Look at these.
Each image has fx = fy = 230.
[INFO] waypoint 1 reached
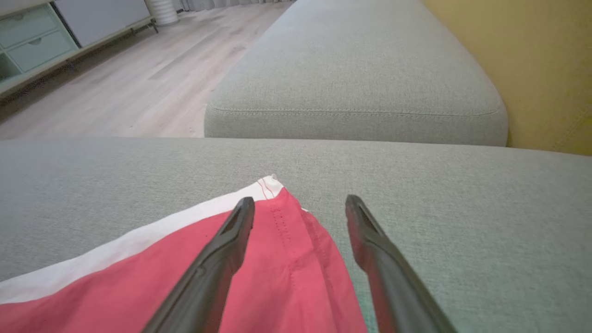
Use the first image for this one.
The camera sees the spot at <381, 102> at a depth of 15 inches.
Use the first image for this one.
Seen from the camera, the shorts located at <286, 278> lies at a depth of 5 inches.
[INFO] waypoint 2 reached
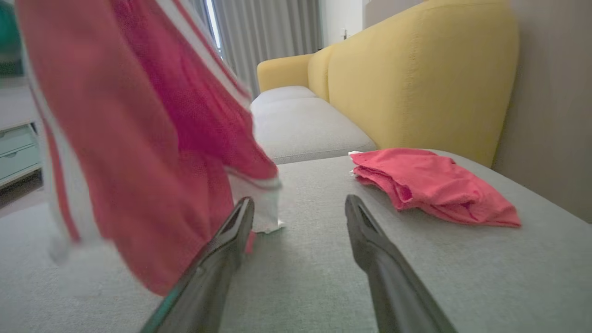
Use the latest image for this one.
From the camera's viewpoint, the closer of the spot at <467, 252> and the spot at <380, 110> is the spot at <467, 252>.
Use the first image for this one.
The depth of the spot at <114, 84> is 60 inches.
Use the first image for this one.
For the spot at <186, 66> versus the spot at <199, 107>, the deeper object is the spot at <186, 66>.
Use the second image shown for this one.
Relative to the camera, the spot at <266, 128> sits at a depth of 33 inches.
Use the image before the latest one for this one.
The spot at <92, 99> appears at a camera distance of 55 inches.
